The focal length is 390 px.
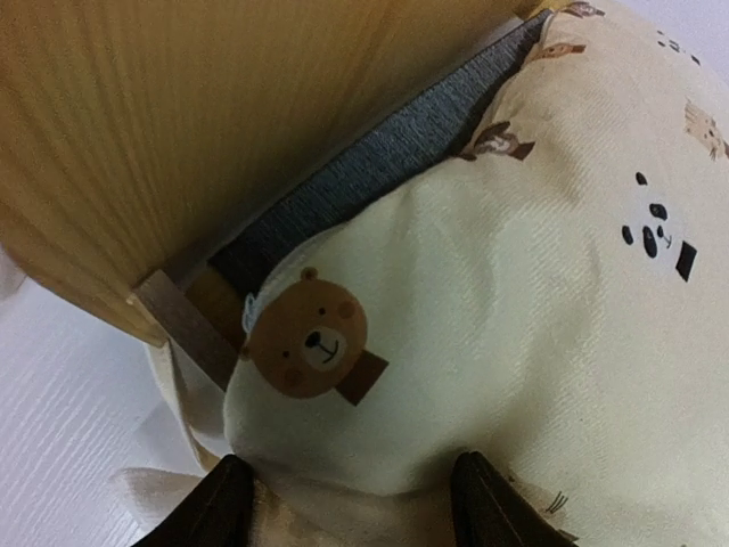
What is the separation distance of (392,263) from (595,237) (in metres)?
0.058

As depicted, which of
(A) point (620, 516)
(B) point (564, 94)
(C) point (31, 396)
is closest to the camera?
(A) point (620, 516)

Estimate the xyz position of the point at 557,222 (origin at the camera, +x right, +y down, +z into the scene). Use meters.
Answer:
(0.054, -0.014, 0.095)

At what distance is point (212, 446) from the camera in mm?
169

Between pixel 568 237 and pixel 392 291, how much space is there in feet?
0.165

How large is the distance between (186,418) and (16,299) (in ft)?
0.367

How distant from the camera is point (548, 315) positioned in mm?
91

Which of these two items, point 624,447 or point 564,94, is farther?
point 564,94

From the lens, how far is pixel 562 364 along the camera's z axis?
8.8cm

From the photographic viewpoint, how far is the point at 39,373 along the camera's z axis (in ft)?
0.481

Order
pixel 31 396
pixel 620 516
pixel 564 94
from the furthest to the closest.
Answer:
pixel 31 396
pixel 564 94
pixel 620 516

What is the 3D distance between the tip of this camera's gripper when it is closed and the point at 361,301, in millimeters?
46

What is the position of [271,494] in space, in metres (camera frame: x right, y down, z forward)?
(-0.021, 0.055, 0.087)

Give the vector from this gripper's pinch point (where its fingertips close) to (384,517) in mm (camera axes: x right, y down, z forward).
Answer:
(7, 8, -10)

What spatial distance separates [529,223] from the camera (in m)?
0.094

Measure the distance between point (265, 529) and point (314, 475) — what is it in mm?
20

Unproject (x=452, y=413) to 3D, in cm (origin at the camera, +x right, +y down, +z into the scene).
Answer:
(2.3, 3.3, 8.7)

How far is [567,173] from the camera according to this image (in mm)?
100

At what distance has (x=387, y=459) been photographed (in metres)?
0.085

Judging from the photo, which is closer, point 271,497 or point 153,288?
point 271,497

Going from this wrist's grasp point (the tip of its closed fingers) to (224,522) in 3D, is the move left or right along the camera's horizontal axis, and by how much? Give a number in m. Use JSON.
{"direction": "left", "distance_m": 0.029}

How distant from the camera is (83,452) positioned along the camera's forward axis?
0.477 ft

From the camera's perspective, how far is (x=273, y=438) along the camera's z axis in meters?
0.087

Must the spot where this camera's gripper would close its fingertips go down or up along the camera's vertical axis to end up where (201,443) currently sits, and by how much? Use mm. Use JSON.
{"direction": "down", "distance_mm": 30}

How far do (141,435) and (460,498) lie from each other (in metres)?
0.153

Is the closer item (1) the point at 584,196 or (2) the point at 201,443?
(1) the point at 584,196

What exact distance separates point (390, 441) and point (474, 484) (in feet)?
0.073
